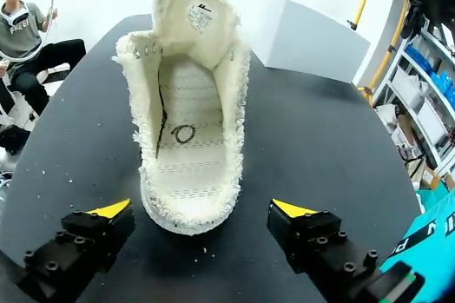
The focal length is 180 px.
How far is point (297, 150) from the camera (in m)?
0.194
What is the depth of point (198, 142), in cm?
17.3
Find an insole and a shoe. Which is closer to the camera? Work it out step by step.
Insole: at (191, 152), depth ≈ 16.5 cm
Shoe: at (183, 93), depth ≈ 22.3 cm
Comparison: 16.5 < 22.3
Answer: insole
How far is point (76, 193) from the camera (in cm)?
13.5
